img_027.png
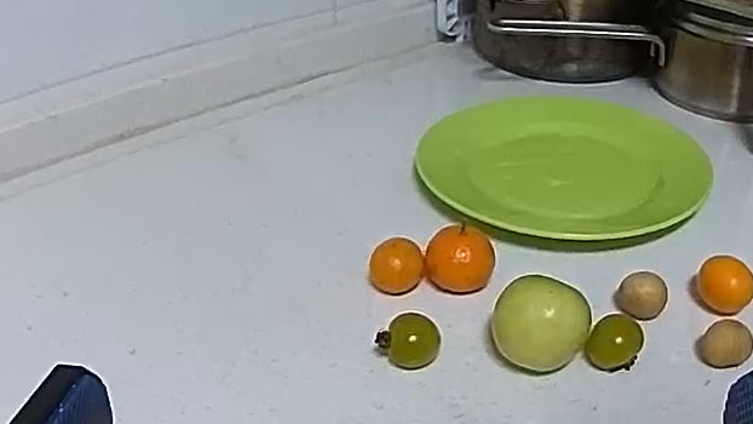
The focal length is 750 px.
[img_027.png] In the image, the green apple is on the right.
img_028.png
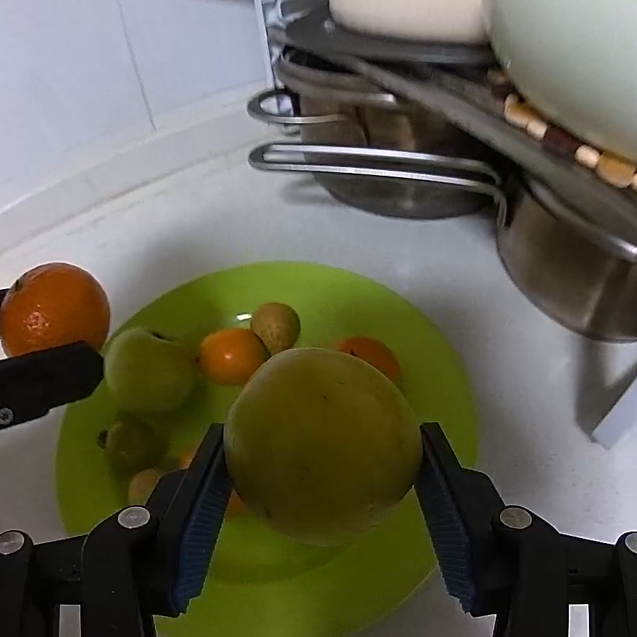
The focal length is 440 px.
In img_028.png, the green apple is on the left.
